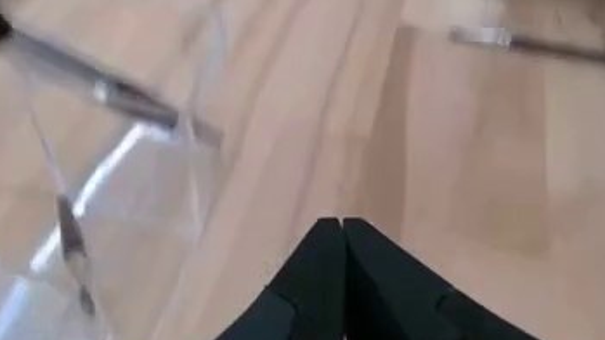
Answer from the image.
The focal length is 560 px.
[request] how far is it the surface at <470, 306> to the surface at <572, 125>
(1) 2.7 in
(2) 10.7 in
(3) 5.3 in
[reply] (2)
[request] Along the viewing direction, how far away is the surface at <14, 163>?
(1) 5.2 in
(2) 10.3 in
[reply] (2)
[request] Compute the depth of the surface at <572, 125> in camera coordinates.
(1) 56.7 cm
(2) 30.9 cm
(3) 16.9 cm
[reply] (2)
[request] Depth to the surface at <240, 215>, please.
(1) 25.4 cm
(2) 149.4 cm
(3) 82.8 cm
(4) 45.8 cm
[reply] (1)
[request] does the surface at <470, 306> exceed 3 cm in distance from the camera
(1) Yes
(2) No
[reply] (1)
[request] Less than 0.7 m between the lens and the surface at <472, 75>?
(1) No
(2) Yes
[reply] (2)
